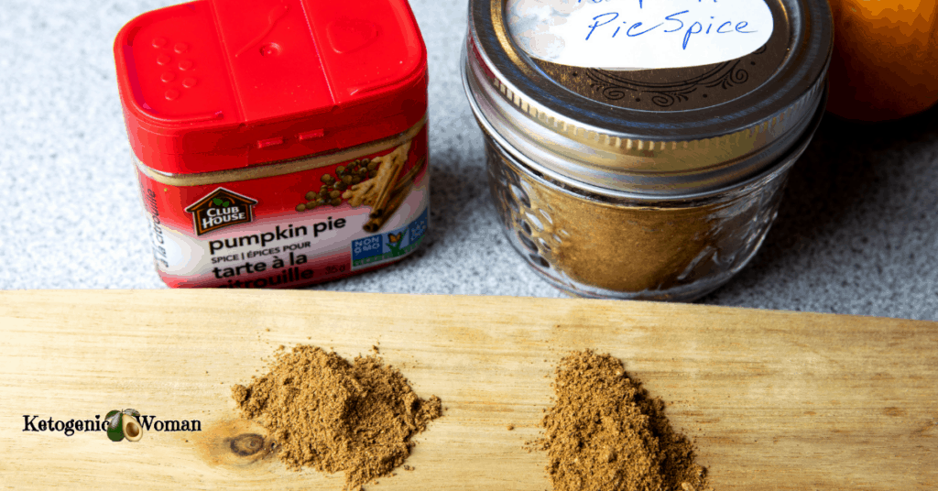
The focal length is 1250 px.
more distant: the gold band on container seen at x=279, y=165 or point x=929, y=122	Point x=929, y=122.
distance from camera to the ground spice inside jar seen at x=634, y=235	25.6 cm.
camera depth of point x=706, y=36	25.8 cm.
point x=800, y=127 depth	25.4 cm.
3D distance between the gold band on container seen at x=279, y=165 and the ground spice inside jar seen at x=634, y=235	7.3 cm.
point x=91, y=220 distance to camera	30.3 cm.
